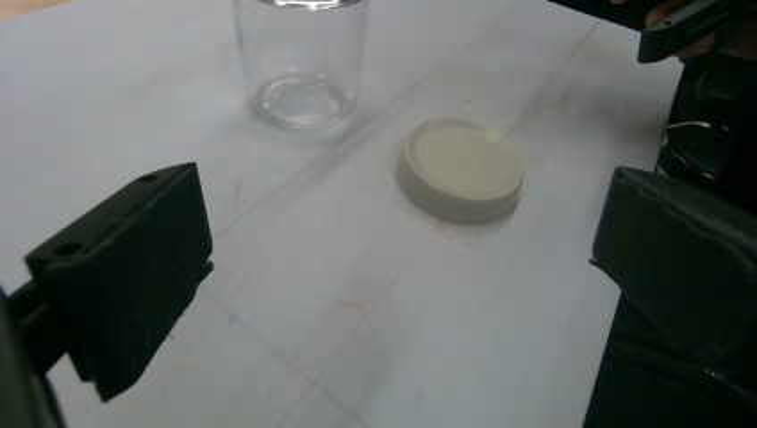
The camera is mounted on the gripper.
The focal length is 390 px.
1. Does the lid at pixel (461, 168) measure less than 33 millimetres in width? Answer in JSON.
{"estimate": false}
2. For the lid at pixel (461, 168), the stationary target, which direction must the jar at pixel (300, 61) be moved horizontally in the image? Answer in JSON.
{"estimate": "right"}
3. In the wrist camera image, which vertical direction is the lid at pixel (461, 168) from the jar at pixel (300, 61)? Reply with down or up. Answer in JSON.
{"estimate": "down"}
